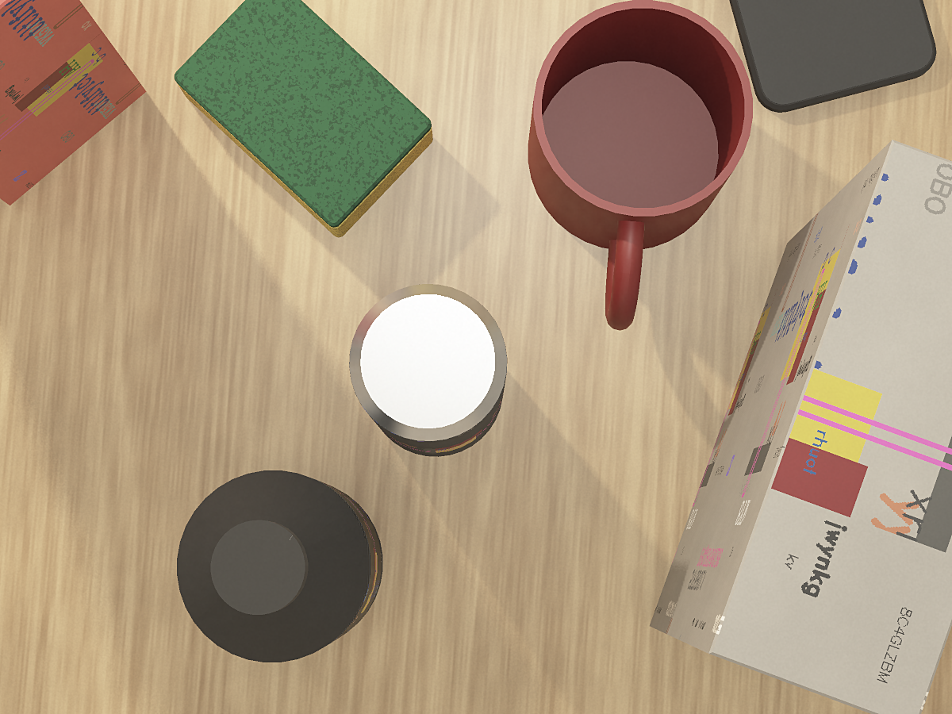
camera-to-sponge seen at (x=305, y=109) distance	840 millimetres
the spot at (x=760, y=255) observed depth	869 millimetres
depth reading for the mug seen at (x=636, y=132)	870 millimetres
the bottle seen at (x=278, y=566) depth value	696 millimetres
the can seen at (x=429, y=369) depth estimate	731 millimetres
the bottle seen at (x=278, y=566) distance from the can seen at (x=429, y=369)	86 millimetres
